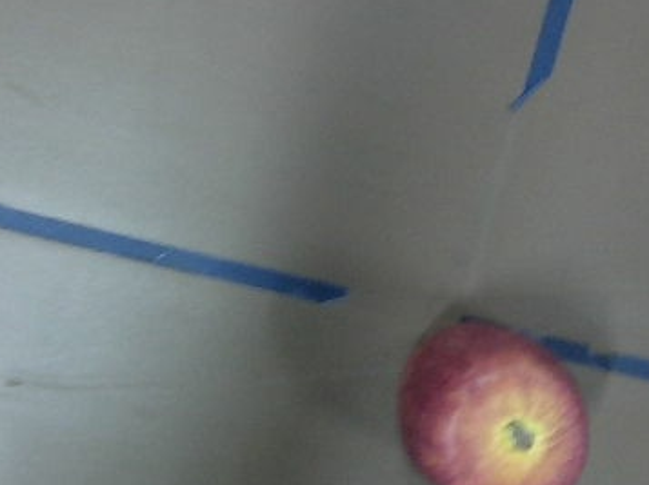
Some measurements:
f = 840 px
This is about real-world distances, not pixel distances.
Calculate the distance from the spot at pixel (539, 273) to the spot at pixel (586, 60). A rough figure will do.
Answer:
9 centimetres
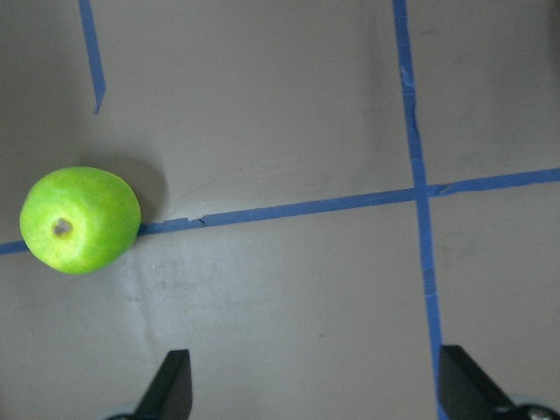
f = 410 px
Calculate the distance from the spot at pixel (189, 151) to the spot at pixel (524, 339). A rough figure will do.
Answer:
31 centimetres
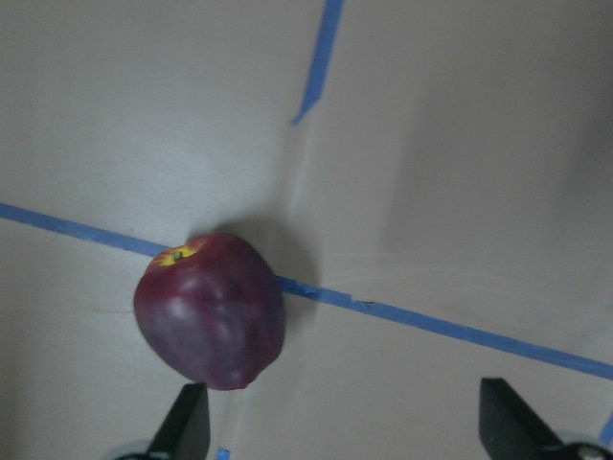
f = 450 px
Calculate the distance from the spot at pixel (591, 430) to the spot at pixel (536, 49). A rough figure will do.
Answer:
25 centimetres
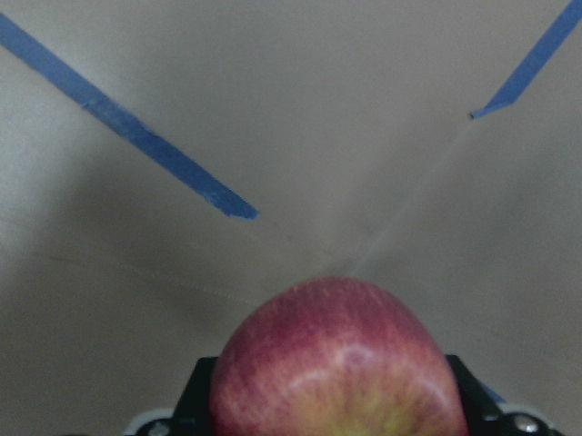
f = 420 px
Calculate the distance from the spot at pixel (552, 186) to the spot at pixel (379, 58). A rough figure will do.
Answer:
10 centimetres
